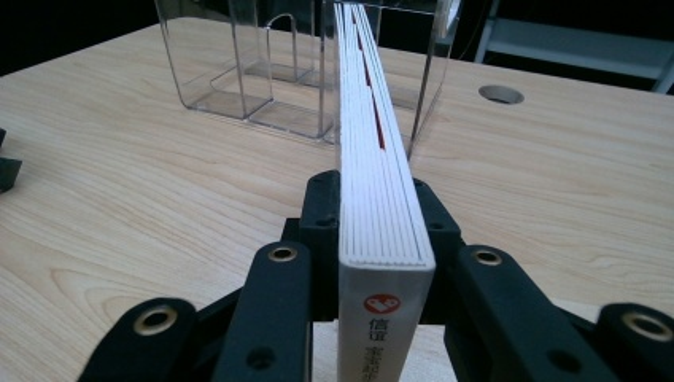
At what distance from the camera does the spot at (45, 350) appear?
~17 cm
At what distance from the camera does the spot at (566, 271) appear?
~21 cm
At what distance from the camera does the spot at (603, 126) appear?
~35 cm
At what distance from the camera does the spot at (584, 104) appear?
~38 cm
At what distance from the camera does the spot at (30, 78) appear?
~41 cm
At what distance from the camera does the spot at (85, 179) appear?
~27 cm
